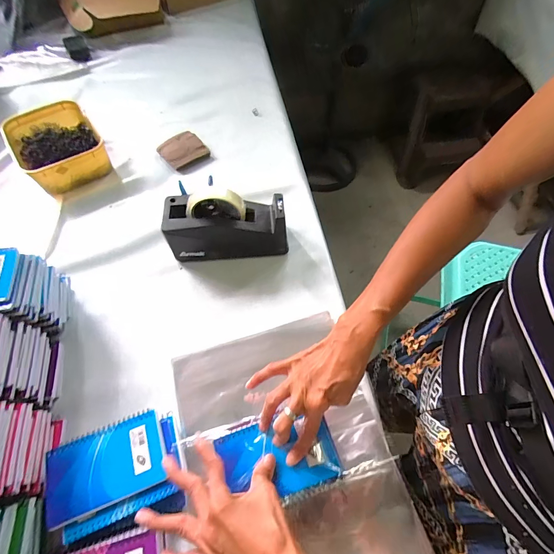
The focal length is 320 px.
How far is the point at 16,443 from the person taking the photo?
1.183 feet

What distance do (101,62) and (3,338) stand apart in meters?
0.938

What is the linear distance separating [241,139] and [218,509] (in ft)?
2.354

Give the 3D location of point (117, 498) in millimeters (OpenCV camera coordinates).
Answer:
(-183, 255, 364)

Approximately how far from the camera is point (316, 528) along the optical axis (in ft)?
1.421

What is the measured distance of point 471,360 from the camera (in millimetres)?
325

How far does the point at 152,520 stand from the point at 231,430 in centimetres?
11.2

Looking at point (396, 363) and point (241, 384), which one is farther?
point (396, 363)

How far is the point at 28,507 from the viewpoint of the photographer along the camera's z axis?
0.366 metres

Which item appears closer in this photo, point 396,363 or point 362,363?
point 362,363

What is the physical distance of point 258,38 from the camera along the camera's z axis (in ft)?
3.602

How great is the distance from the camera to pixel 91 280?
1.827 ft

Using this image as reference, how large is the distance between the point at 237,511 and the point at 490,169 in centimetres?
40.9

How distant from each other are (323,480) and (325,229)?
1.536 metres

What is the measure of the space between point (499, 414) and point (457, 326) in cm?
10.7

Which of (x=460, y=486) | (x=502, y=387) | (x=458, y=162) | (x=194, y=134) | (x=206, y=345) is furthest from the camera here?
(x=458, y=162)

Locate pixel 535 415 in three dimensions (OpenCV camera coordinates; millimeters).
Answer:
(206, 110, 252)

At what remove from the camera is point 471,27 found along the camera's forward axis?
6.162 ft

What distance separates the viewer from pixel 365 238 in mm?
1720

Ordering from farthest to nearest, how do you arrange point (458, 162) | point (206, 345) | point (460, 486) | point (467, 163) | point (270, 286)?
point (458, 162)
point (270, 286)
point (206, 345)
point (467, 163)
point (460, 486)

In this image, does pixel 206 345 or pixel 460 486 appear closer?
pixel 460 486

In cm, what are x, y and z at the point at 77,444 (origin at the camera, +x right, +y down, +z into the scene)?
(-24.7, 20.6, 39.1)

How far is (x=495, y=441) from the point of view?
274 mm
